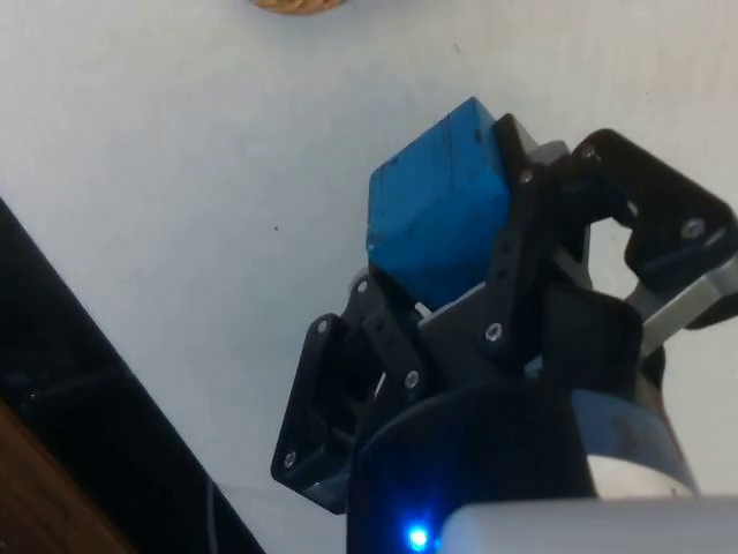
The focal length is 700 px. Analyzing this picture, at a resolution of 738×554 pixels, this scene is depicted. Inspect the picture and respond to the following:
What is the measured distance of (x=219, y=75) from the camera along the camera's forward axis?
0.403m

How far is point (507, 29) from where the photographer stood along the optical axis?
1.195 feet

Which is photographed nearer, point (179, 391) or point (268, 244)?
point (268, 244)

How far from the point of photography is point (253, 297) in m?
0.507

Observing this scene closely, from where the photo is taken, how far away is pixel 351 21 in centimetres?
37.3

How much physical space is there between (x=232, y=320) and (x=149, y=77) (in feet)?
0.614

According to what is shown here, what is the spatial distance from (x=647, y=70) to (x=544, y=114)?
5.5 centimetres

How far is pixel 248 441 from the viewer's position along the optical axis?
61.5 centimetres

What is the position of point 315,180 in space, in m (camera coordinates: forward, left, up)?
(0.438, 0.035, 0.068)

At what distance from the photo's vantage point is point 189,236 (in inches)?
18.92

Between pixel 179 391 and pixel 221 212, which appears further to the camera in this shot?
pixel 179 391

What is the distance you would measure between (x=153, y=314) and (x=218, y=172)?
145 millimetres

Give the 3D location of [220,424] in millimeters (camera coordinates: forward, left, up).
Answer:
(606, 130, -116)

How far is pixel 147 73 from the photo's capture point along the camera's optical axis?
409 mm

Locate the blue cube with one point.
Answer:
(441, 215)

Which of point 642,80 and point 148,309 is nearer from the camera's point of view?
point 642,80

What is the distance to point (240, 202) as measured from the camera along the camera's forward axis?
456mm

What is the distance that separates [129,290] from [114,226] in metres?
0.057
